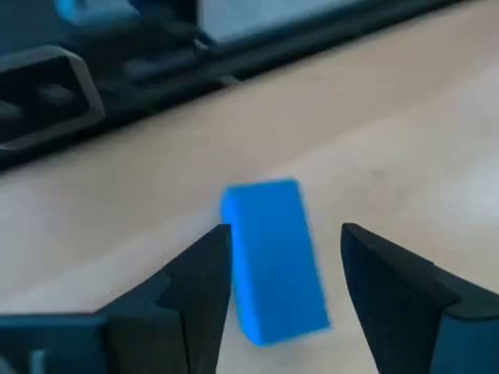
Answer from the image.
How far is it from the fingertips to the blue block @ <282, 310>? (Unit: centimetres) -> That's about 2.2 centimetres.
